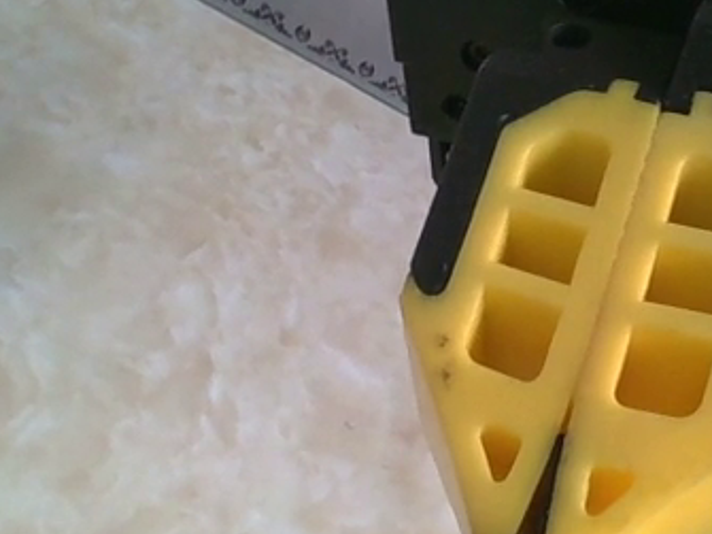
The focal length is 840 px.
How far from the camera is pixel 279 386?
0.427 m

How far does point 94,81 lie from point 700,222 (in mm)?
467

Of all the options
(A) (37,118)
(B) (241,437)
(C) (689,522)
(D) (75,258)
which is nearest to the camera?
(C) (689,522)

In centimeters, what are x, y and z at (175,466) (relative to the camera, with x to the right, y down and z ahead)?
(-7.8, 8.8, 37.7)

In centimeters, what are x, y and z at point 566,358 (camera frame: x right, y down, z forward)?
(2.5, 1.1, 9.9)

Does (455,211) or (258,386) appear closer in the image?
(455,211)

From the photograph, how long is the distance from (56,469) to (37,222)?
0.442 ft

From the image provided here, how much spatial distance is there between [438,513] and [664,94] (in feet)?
1.115

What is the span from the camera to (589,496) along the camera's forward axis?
0.094 metres

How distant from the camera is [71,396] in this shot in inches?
14.97

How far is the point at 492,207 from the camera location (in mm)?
108

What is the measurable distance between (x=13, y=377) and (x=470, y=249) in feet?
1.037

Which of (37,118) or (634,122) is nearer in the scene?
(634,122)

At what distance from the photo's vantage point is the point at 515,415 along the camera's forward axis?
0.322 feet

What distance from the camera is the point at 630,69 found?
11.4 centimetres

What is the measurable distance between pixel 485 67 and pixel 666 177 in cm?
3.1

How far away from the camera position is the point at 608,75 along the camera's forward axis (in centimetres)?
11.4

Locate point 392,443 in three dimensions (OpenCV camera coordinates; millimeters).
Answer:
(20, 91, 432)

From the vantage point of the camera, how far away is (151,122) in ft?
1.689

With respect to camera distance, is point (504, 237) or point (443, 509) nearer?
point (504, 237)

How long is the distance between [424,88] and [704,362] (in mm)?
77

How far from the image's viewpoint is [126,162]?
48.5 centimetres

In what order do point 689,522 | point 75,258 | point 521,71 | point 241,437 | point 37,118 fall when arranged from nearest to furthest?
1. point 689,522
2. point 521,71
3. point 241,437
4. point 75,258
5. point 37,118
